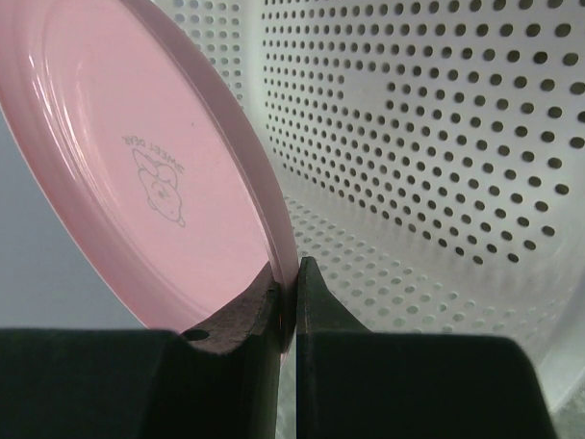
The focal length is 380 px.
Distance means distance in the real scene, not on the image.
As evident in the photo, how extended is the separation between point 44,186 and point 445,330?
244mm

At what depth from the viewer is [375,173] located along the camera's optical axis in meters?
0.26

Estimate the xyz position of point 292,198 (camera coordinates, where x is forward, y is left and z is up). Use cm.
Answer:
(34.4, -0.1, 1.9)

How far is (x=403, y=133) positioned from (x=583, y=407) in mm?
175

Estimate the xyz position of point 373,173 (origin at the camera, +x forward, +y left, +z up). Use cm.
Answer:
(26.3, -5.7, 3.2)

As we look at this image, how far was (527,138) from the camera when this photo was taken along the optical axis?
0.565 ft

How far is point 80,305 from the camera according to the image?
1.812ft

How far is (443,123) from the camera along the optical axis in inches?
8.16

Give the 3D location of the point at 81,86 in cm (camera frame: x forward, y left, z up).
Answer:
(17.8, 9.9, 6.2)

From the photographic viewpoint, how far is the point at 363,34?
23.9cm

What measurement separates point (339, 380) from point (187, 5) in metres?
0.35

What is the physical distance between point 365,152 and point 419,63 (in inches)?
2.84

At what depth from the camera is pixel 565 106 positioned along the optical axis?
0.512 feet

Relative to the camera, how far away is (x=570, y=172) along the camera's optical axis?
16.1 cm

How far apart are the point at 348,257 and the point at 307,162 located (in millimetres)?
103

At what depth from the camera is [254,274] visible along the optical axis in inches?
6.44

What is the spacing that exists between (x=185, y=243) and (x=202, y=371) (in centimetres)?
15.8

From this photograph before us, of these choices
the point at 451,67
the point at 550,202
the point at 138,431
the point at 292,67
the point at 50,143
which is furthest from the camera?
the point at 292,67

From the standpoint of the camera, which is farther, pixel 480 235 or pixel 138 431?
pixel 480 235

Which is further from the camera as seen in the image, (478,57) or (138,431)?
(478,57)

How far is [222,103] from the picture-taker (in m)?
0.10

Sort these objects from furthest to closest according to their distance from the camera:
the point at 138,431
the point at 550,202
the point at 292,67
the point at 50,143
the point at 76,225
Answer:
the point at 292,67, the point at 76,225, the point at 50,143, the point at 550,202, the point at 138,431

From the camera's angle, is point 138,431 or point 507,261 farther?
point 507,261
